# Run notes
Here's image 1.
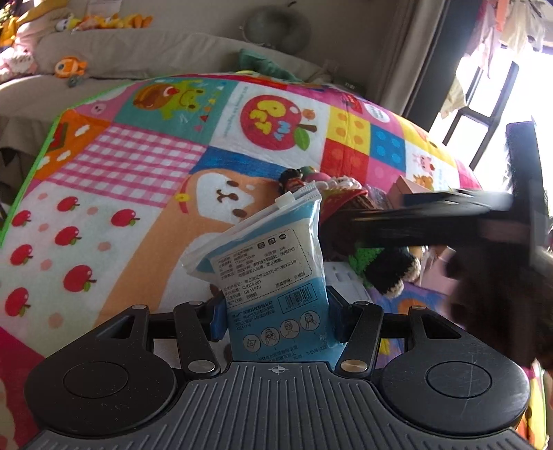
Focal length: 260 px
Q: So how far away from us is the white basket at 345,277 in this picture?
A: 26.4 centimeters
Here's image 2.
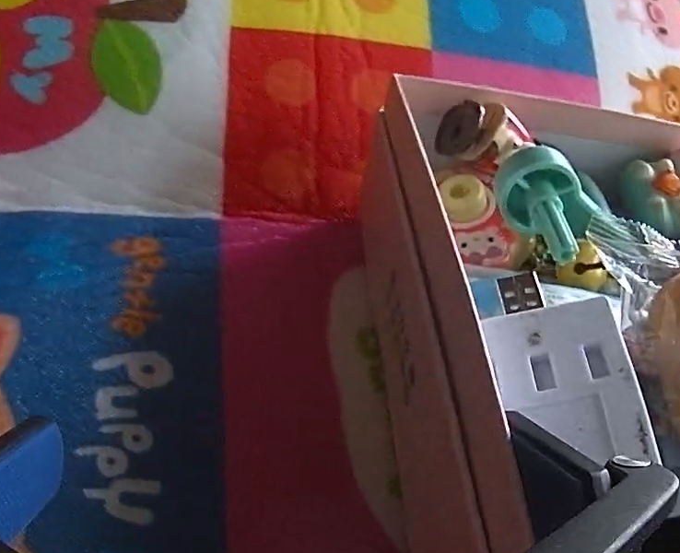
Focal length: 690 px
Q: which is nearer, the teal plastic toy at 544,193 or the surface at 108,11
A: the teal plastic toy at 544,193
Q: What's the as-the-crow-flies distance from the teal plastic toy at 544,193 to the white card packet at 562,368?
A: 7.2 centimeters
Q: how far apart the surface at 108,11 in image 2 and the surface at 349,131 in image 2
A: 12.5 centimeters
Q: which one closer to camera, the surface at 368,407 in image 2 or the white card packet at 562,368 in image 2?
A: the white card packet at 562,368 in image 2
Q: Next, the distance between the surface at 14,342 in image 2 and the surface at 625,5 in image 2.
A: 37.0 centimeters
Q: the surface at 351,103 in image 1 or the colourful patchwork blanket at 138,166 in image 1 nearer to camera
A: the colourful patchwork blanket at 138,166 in image 1
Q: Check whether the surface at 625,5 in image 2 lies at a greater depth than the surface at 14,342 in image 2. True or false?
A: true
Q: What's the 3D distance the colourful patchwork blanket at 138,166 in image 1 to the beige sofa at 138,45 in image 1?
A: 110.3 centimeters
